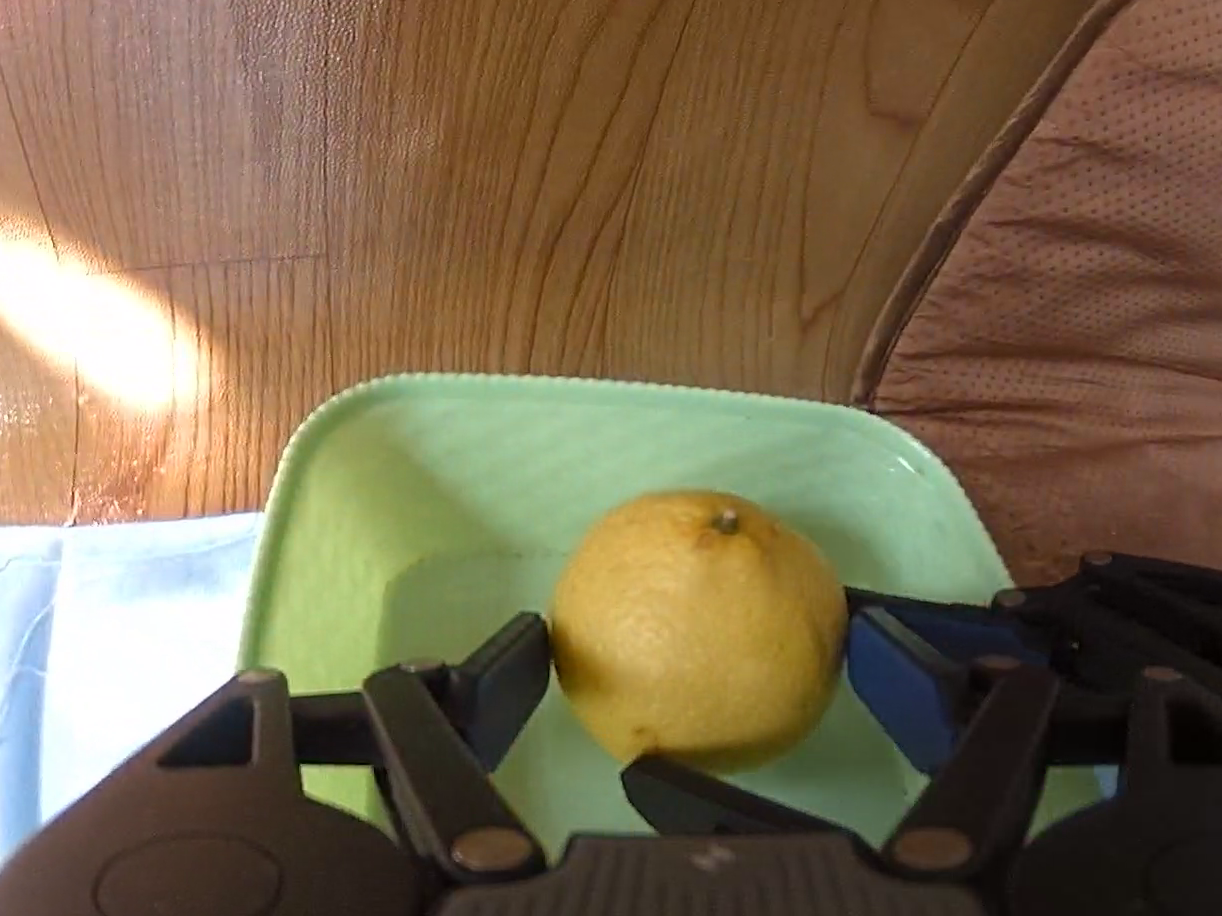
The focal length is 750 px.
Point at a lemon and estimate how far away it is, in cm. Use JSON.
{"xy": [696, 621], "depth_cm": 13.7}
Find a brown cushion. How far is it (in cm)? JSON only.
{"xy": [1085, 332], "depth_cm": 29.4}
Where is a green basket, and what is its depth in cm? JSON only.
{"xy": [430, 508], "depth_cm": 17.6}
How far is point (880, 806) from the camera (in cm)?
18.0
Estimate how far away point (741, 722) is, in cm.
13.6
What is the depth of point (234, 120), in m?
0.14
